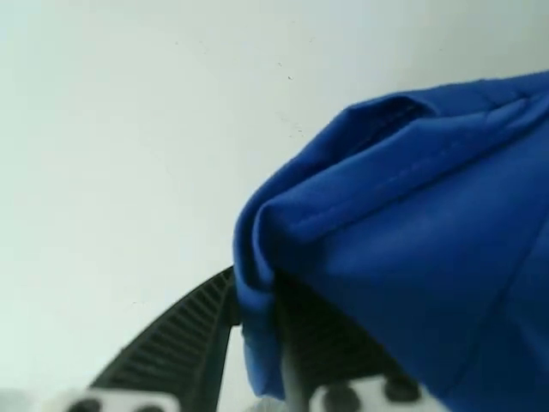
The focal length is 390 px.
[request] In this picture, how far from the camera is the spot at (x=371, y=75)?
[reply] Around 0.229 m
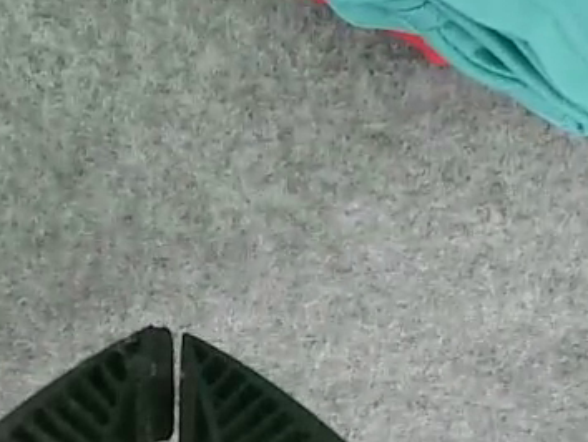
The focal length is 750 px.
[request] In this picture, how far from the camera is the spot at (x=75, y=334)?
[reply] Around 0.240 m
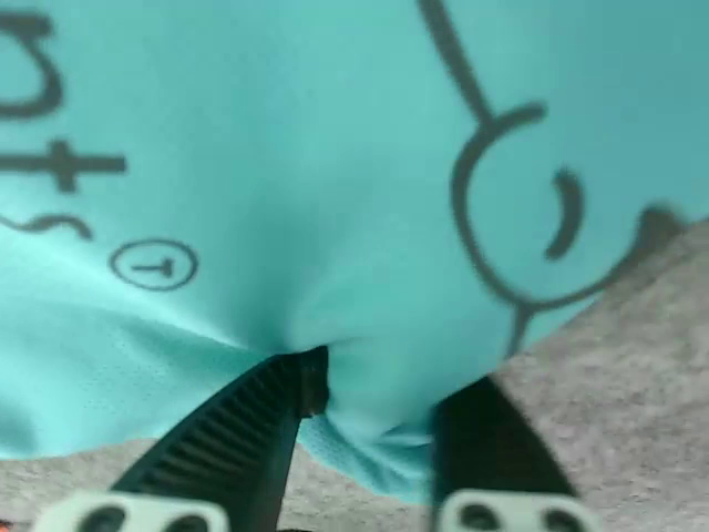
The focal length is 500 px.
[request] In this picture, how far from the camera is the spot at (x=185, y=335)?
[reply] Around 0.121 m
